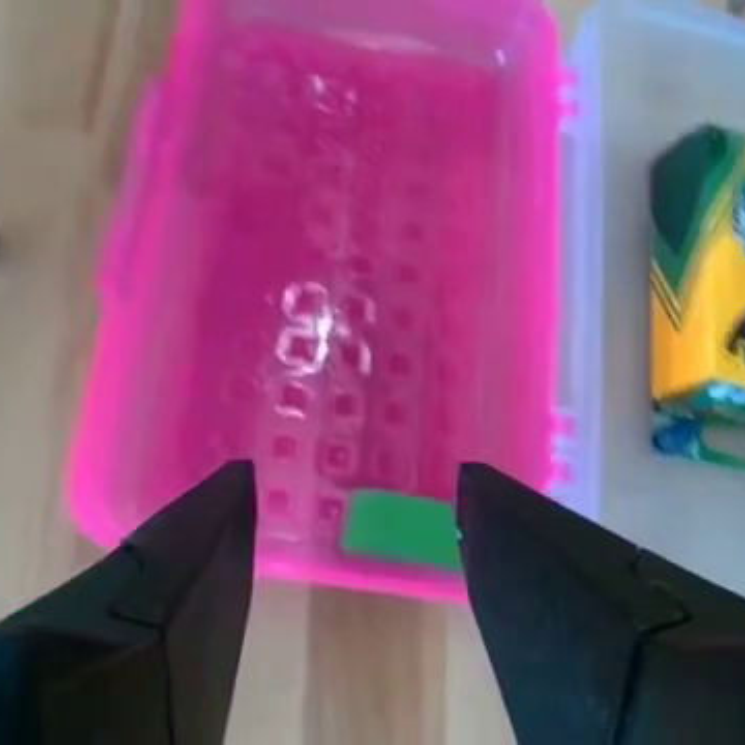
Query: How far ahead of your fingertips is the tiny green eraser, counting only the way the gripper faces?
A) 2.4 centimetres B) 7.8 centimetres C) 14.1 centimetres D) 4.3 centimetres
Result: B)
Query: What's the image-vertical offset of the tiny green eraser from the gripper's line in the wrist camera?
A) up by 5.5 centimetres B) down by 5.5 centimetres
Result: B)
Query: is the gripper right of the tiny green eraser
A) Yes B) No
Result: B)
